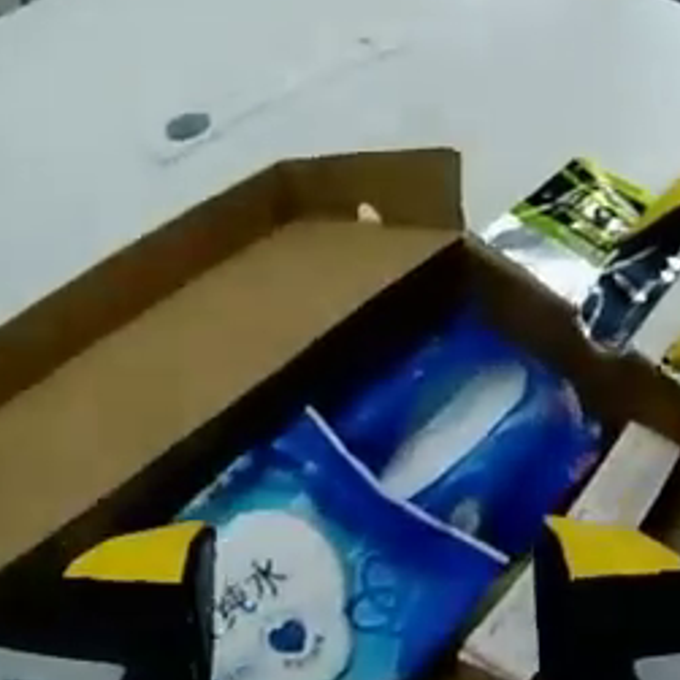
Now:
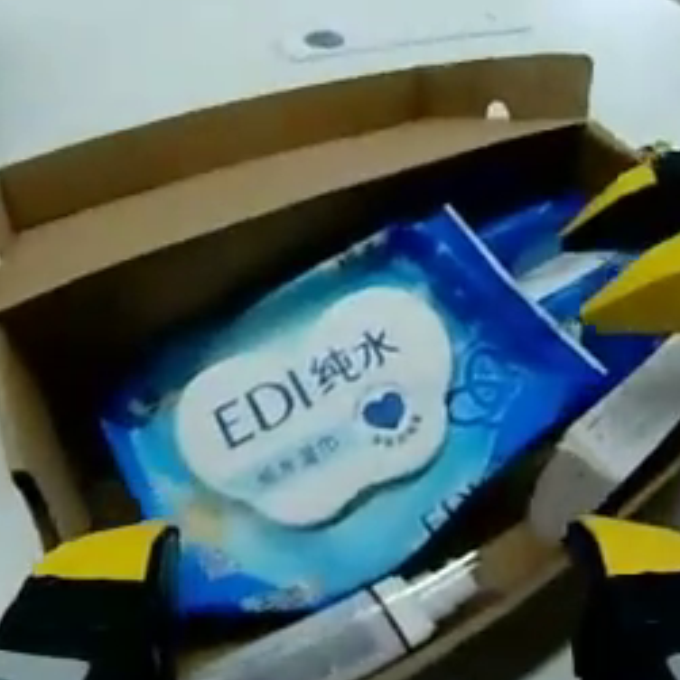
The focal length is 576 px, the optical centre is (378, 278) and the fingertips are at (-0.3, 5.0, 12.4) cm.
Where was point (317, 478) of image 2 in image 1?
out of view
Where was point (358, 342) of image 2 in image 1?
[249, 574]
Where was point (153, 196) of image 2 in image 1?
[44, 394]
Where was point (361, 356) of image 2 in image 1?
[254, 587]
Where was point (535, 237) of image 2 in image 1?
[414, 406]
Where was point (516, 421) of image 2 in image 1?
[416, 630]
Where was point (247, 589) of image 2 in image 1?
out of view
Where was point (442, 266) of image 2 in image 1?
[313, 482]
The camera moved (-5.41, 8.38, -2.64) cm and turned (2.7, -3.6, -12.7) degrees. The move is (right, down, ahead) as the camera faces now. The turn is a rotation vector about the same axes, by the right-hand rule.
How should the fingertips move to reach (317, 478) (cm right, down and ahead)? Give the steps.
Same point in image 1: out of view, so can't triangulate
Estimated depth ≈ 19.4 cm
Right of the camera ≈ -2.2 cm
Down from the camera ≈ 7.1 cm
From the fingertips = (right, down, depth) - fingertips = (-2.2, 7.1, 19.4) - (-0.3, 5.0, 12.4) = (-1.9, 2.1, 7.0) cm
Between the fingers? no
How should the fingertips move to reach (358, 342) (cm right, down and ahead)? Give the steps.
Same point in image 1: (249, 574)
Lens distortion: too large to triangulate
Estimated depth ≈ 21.8 cm
Right of the camera = (x - centre x) × depth / focal length = (358 - 378) × 21.8 / 576 = -0.8 cm
Down from the camera = (y - centre y) × depth / focal length = (342 - 278) × 21.8 / 576 = 2.4 cm
From the fingertips = (right, down, depth) - fingertips = (-0.8, 2.4, 21.8) - (-0.3, 5.0, 12.4) = (-0.5, -2.6, 9.4) cm
Between the fingers? no
